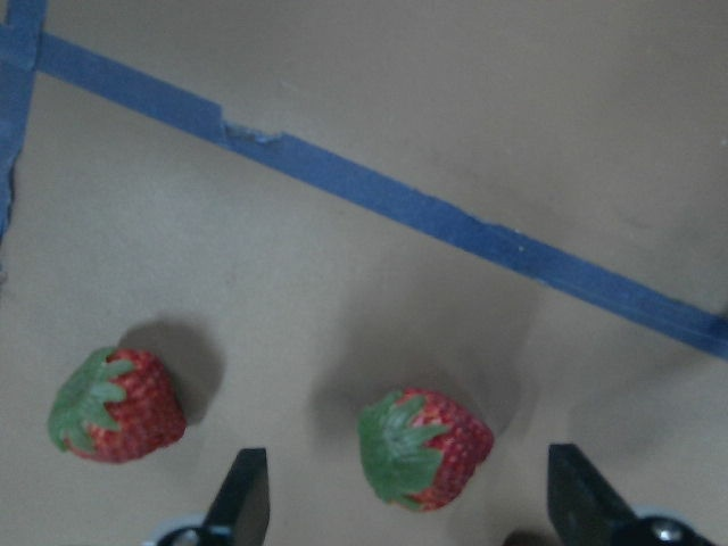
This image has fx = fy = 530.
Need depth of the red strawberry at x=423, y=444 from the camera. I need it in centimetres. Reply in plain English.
In this image, the depth of the red strawberry at x=423, y=444 is roughly 12.9 centimetres.
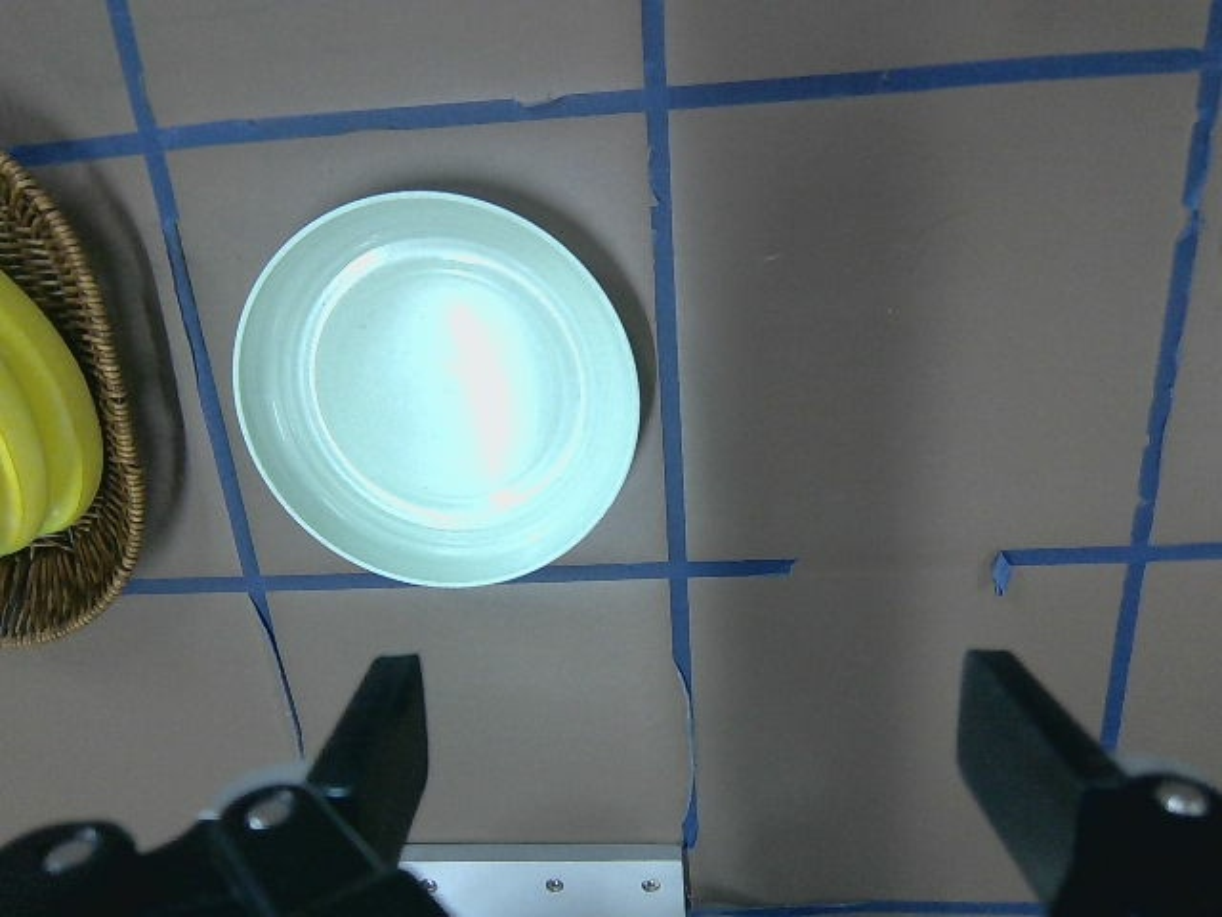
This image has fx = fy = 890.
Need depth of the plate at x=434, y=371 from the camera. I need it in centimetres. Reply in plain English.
In this image, the depth of the plate at x=434, y=371 is roughly 44.1 centimetres.
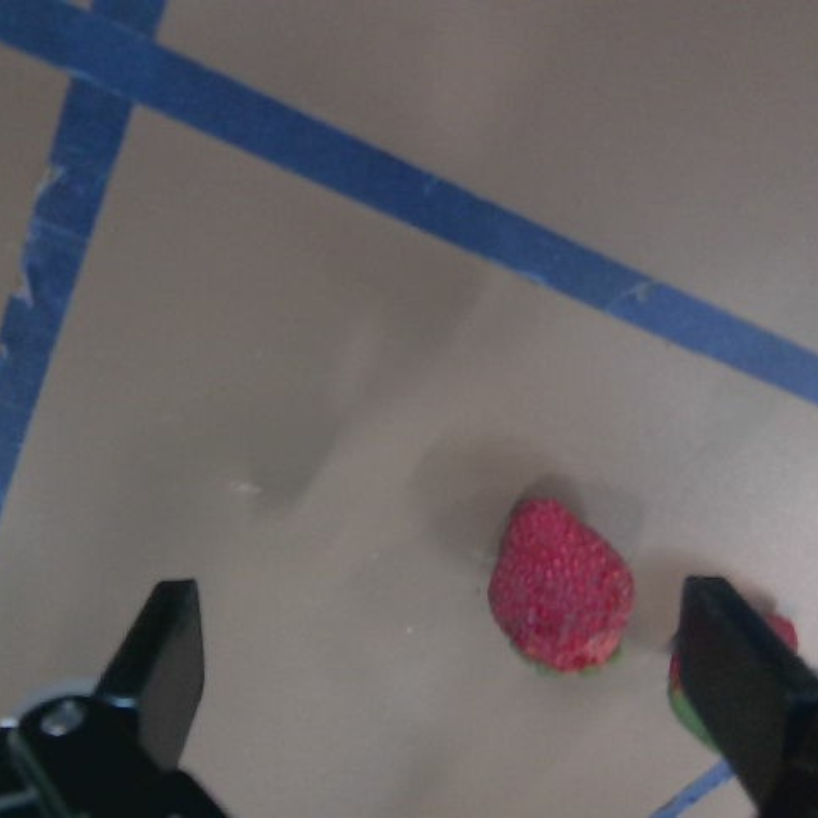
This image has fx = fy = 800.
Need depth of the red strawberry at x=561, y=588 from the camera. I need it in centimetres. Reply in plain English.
In this image, the depth of the red strawberry at x=561, y=588 is roughly 16.8 centimetres.
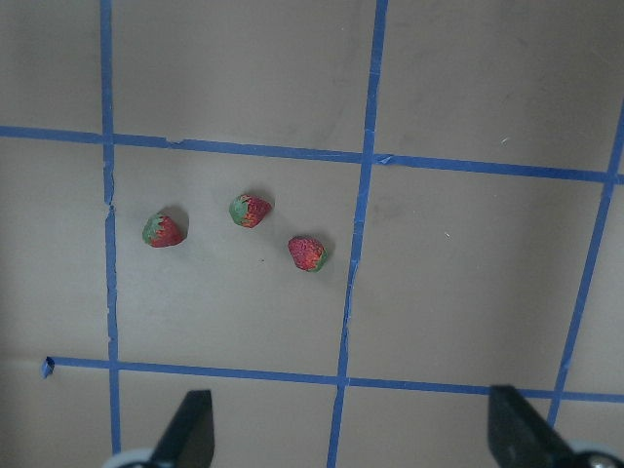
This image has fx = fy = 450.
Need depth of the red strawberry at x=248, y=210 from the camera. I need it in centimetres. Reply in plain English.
In this image, the depth of the red strawberry at x=248, y=210 is roughly 41.0 centimetres.
